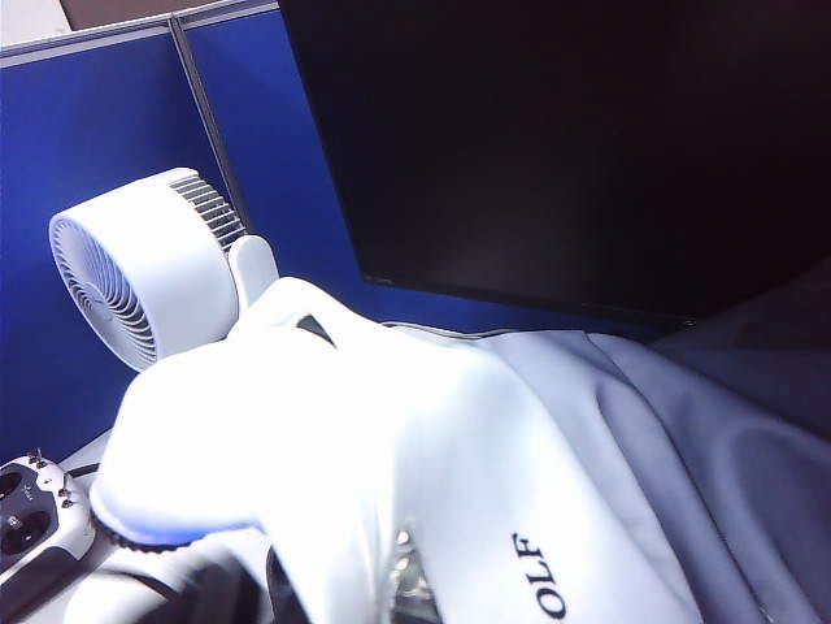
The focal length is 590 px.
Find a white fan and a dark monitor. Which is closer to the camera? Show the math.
White fan: at (160, 263), depth ~ 62.9 cm
Dark monitor: at (607, 156), depth ~ 38.1 cm
Depths: 38.1 < 62.9
Closer to the camera: dark monitor
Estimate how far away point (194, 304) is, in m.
0.649
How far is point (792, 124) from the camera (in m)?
0.314
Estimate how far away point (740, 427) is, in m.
0.236
